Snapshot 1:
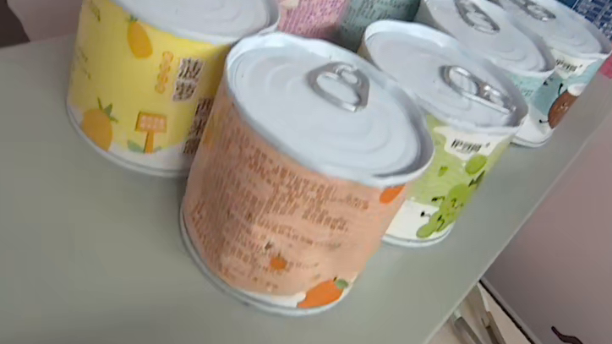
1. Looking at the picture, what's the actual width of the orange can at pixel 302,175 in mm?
66 millimetres.
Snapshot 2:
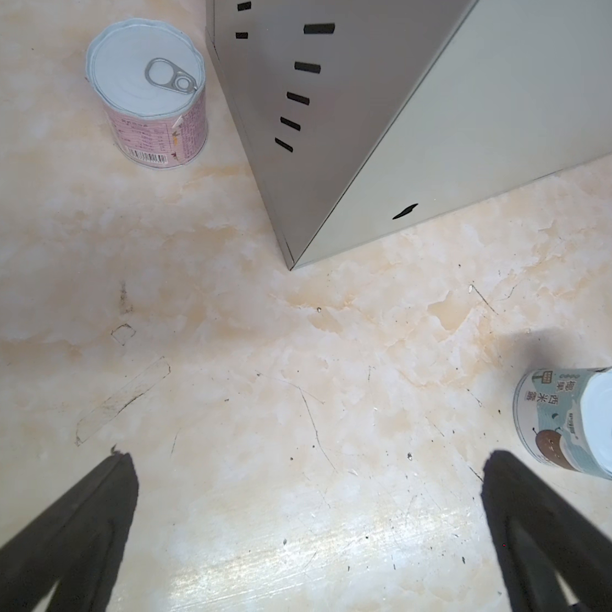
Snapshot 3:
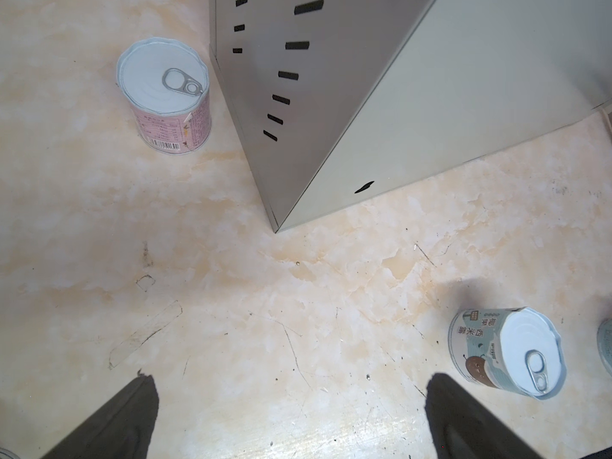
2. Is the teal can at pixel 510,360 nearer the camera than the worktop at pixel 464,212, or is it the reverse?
The teal can.
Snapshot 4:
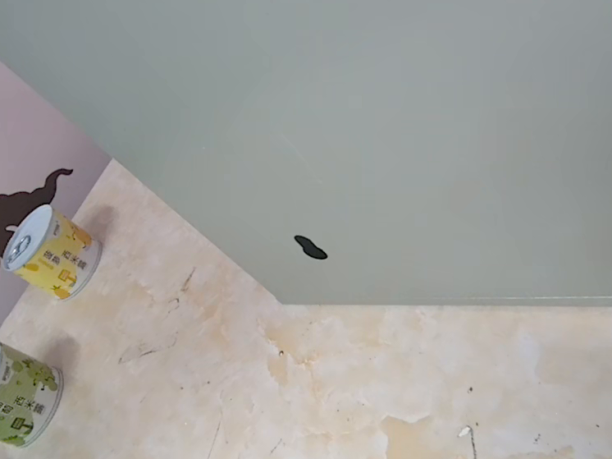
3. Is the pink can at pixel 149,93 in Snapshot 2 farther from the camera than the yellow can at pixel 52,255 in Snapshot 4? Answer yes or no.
No.
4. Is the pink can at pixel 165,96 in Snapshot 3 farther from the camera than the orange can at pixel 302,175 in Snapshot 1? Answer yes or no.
Yes.
